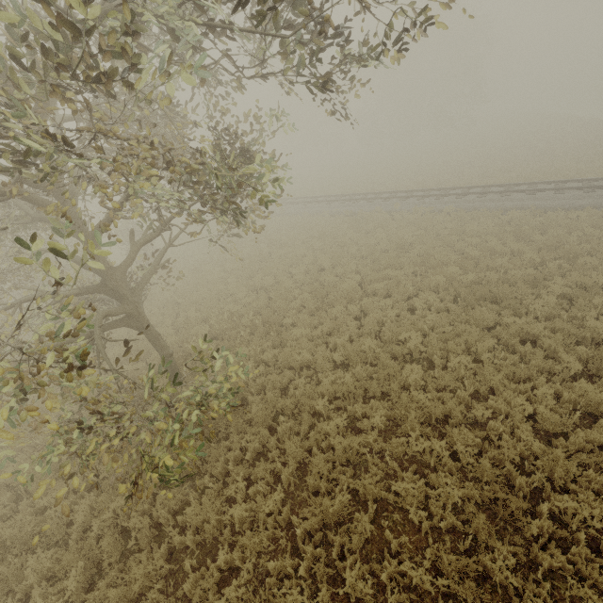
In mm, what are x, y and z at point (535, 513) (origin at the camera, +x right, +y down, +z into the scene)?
(4174, 3771, 5375)

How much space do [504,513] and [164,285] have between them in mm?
17632

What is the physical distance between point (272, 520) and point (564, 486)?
556cm

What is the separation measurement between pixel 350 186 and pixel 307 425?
26.5 metres

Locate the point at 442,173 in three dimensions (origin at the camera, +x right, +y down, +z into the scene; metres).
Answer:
(12.37, -11.21, 26.47)

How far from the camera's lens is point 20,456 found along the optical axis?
843 centimetres

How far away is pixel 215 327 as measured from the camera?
1181 cm

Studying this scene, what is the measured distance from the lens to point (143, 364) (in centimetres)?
1123

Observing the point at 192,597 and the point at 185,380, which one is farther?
the point at 185,380

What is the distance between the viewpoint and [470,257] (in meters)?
13.2

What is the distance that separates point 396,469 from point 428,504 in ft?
2.75

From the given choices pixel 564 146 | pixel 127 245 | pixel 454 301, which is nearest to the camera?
pixel 454 301

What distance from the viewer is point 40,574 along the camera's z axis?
5.98 m

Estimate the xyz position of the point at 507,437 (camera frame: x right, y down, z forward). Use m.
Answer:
(4.32, 2.86, 6.33)

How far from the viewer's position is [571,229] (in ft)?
43.8

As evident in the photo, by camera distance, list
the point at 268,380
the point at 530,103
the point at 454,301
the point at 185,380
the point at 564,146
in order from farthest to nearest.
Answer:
the point at 530,103 → the point at 564,146 → the point at 454,301 → the point at 185,380 → the point at 268,380

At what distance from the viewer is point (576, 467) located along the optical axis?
5.54 meters

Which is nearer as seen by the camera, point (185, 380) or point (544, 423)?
point (544, 423)

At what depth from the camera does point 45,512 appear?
24.0 ft

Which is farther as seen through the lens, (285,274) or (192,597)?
(285,274)

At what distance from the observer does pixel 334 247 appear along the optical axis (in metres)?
17.5
